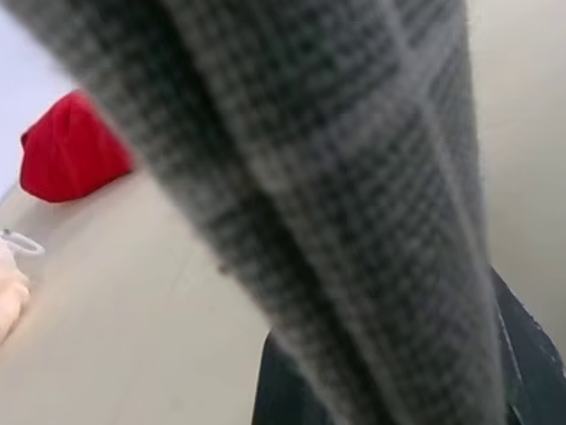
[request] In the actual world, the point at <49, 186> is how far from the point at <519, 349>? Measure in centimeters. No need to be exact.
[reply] 50 cm.
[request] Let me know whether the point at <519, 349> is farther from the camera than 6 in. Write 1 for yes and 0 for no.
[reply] 0
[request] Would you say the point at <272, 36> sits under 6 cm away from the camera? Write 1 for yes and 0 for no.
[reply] 1
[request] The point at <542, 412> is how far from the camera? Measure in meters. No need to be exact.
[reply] 0.06 m.
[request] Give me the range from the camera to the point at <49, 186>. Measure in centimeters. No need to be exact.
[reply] 51 cm.
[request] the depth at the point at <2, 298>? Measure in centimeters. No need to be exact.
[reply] 40 cm.
